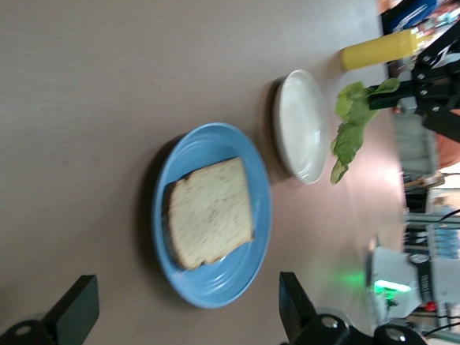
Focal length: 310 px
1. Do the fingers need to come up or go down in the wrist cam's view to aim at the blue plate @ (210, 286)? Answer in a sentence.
Move down in the image.
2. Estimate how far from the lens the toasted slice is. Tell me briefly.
33.5cm, roughly.
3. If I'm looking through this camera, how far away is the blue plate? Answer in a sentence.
The camera is 33.9cm from the blue plate.
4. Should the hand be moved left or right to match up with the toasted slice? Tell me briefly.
right
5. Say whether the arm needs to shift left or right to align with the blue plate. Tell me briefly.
Right, as far as I can tell.
